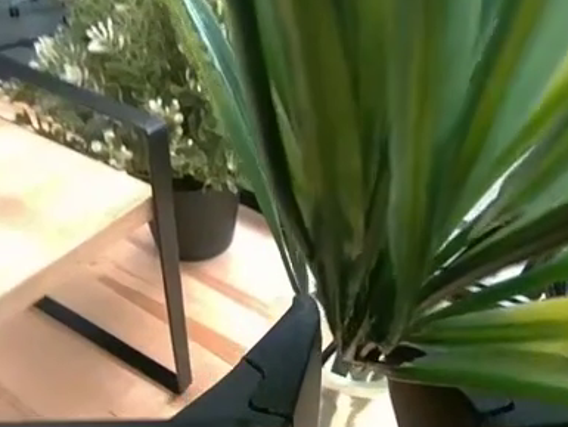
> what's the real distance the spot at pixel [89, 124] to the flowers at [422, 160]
23.6 cm
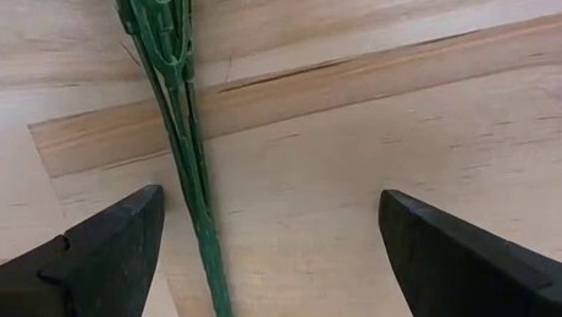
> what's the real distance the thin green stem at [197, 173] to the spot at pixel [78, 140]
3.3 cm
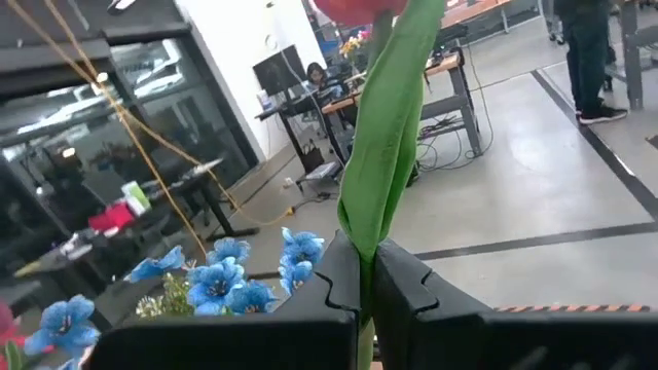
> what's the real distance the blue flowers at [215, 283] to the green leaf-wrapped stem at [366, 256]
17.3 cm
